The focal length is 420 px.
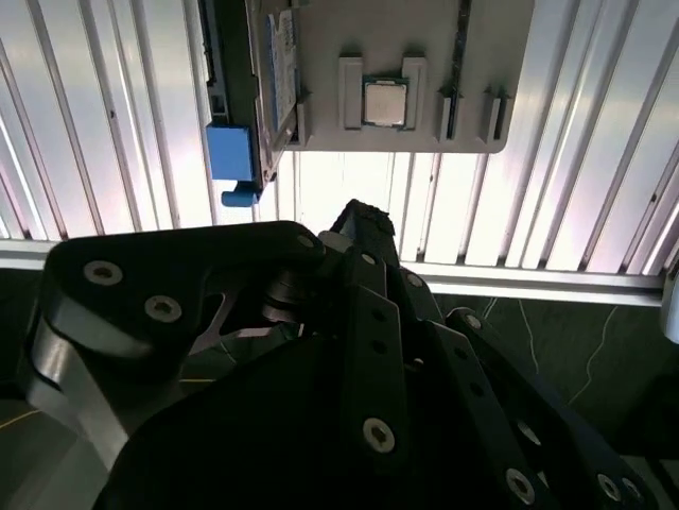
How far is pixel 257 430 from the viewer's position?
64mm

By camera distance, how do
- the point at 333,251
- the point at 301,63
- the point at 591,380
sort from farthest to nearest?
the point at 591,380, the point at 301,63, the point at 333,251

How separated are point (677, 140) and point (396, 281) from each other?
35.5 cm

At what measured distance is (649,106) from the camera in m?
0.330

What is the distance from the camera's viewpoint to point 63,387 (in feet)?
0.240

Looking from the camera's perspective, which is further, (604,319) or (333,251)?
(604,319)

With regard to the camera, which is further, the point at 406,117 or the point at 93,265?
the point at 406,117

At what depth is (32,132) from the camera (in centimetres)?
36.9

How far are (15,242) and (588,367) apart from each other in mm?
1806

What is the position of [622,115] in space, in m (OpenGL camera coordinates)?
(0.229, 0.111, -0.335)

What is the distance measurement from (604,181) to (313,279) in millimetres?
357

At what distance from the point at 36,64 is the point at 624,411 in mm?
2145

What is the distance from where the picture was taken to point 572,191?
0.371 meters

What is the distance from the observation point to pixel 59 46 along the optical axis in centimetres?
33.0

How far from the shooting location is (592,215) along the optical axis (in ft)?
1.252

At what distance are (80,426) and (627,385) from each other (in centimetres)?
201.8

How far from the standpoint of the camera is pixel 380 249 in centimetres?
14.2

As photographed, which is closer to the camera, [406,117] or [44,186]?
[406,117]

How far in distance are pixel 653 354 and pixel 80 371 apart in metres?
1.944

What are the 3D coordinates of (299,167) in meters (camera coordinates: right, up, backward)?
(-0.033, 0.076, -0.373)

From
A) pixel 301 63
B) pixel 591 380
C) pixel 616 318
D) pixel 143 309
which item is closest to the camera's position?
pixel 143 309

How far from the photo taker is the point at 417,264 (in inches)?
16.61

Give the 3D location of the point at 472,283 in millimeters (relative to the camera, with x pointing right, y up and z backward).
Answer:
(138, -31, -429)
